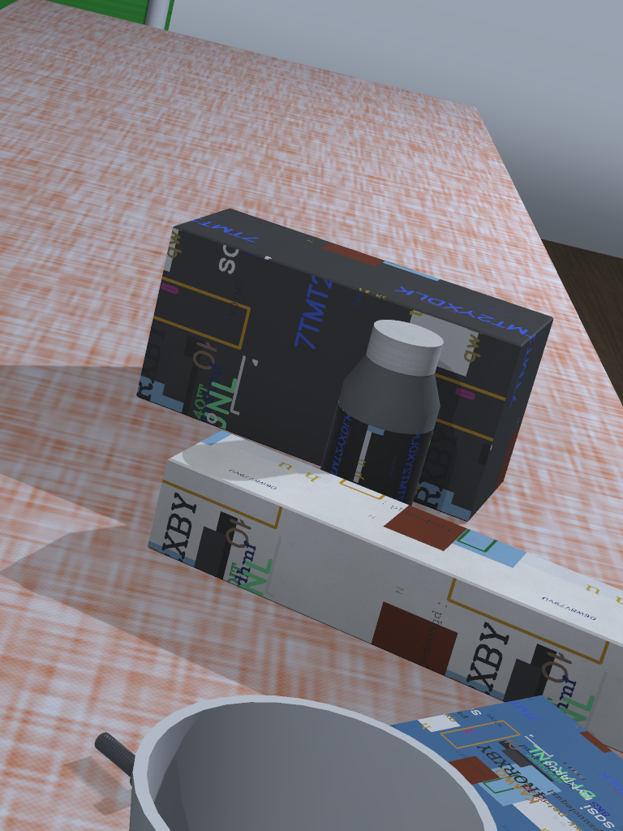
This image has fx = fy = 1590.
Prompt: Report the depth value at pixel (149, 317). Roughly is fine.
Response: approx. 889 mm

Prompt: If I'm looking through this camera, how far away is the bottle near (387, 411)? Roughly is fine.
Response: approx. 653 mm

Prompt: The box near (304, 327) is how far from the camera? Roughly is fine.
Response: approx. 730 mm

